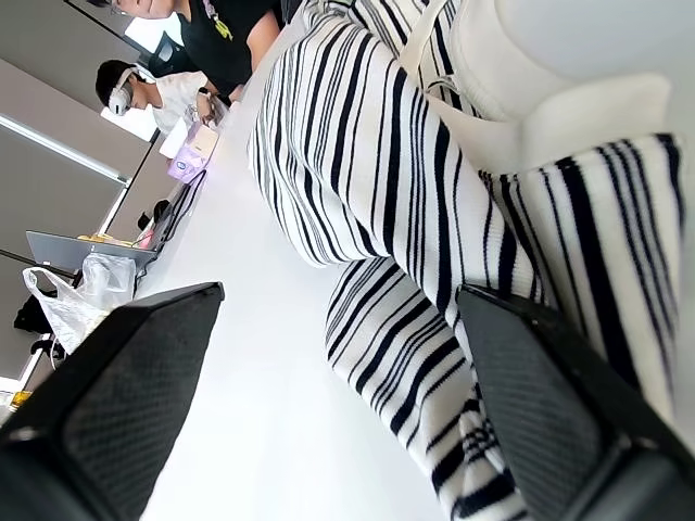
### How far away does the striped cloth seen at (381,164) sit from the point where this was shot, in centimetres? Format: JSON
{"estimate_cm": 11.2}

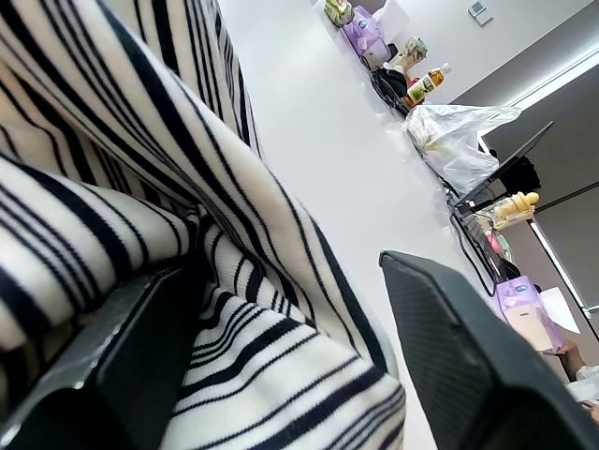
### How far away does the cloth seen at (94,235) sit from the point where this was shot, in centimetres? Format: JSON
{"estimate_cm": 6.4}

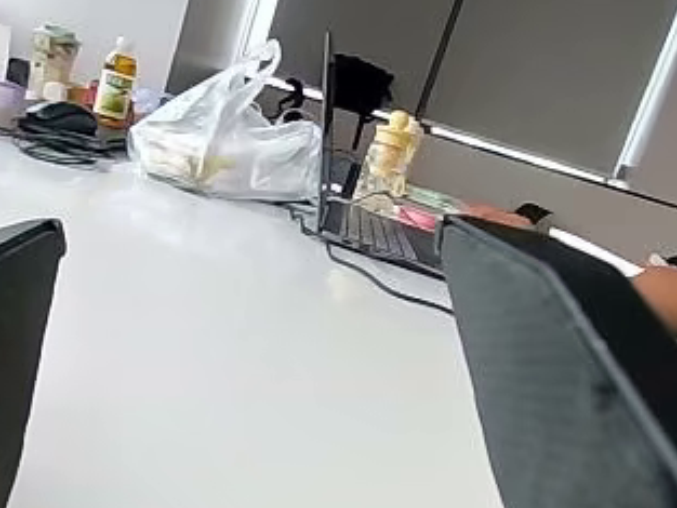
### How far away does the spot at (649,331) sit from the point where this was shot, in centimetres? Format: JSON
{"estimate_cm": 6.9}

